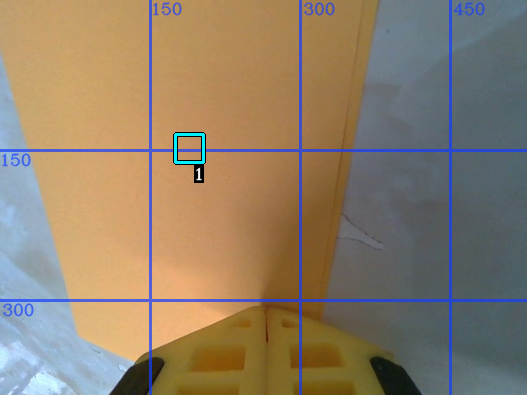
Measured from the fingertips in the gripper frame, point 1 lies 1 inch to the left, 2 inches up and 0 inches forward.
